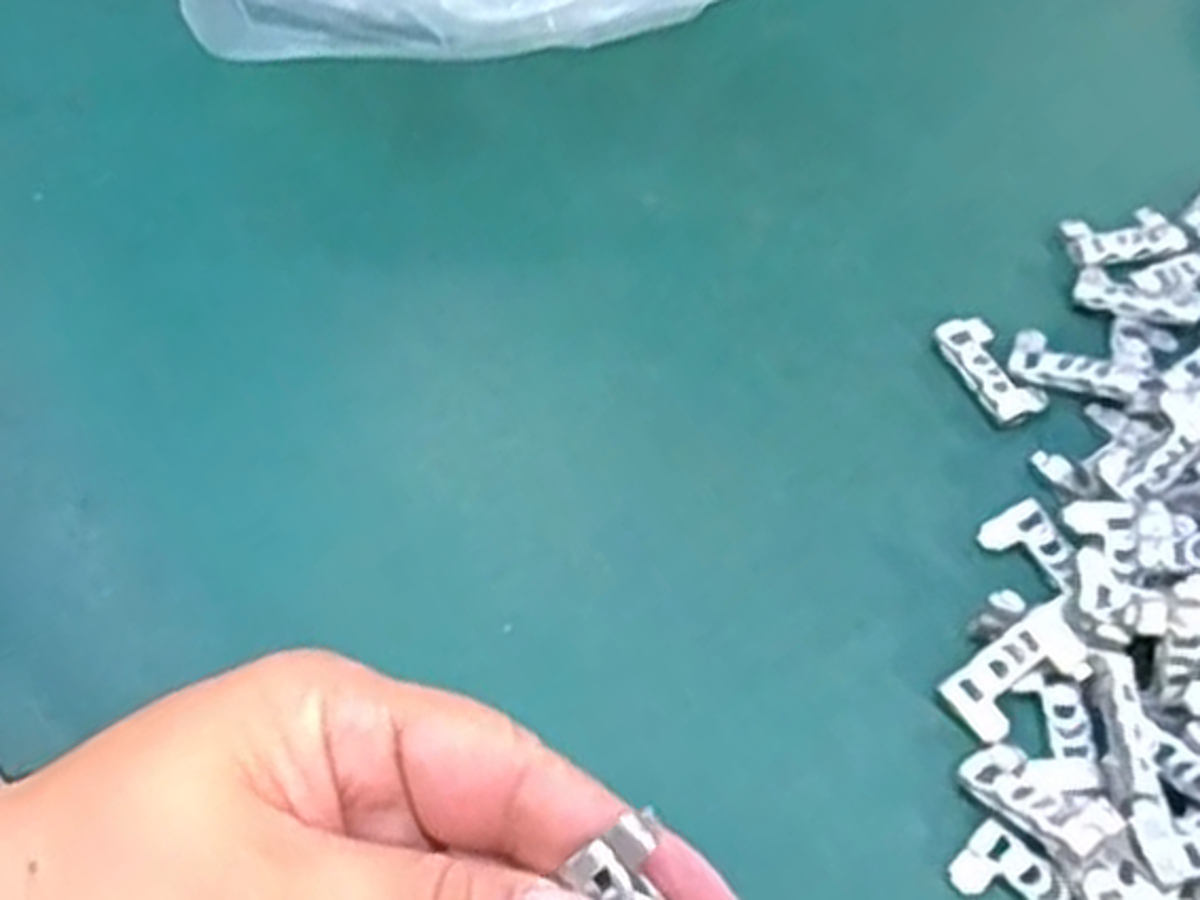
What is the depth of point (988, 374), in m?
0.356
